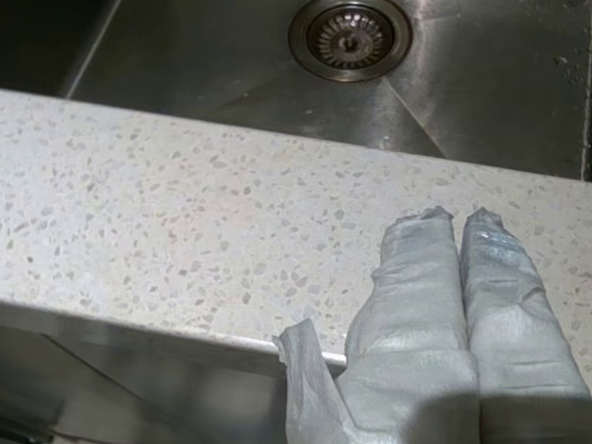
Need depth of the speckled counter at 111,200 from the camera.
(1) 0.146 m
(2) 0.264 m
2
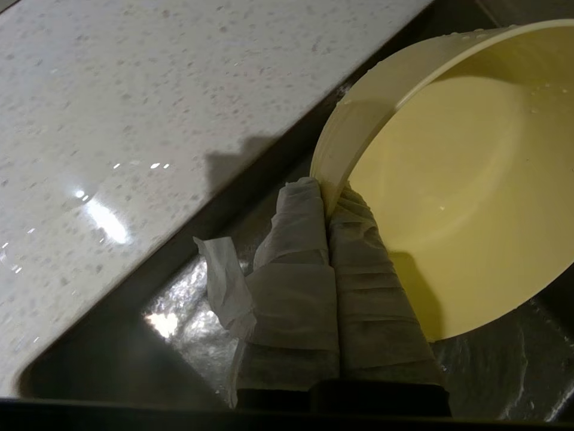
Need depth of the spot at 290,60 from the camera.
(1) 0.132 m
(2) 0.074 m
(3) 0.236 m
3
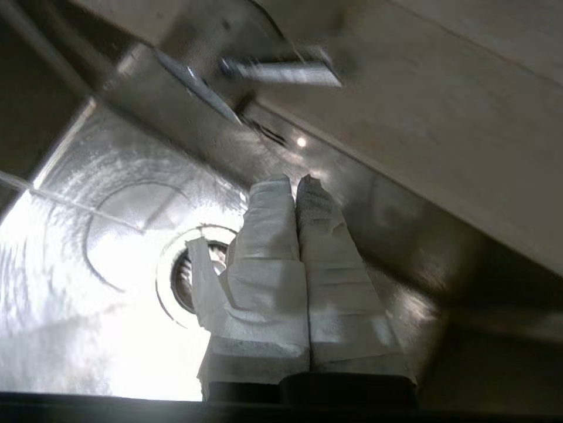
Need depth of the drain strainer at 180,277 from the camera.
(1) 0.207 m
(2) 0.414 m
2
